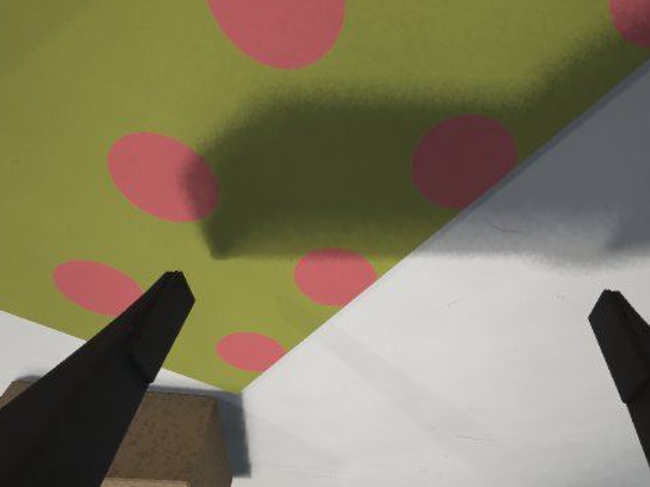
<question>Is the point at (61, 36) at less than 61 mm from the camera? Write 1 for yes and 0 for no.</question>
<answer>0</answer>
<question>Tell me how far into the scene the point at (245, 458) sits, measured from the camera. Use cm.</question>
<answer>Somewhere near 22.8 cm.</answer>
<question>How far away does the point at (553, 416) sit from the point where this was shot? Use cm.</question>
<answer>The point at (553, 416) sits about 17.4 cm away.</answer>
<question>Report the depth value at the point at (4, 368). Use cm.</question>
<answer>Roughly 18.2 cm from the viewpoint.</answer>
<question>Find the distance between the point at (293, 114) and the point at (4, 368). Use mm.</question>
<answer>About 166 mm apart.</answer>
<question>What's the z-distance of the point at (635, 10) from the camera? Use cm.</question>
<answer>Close to 7.1 cm.</answer>
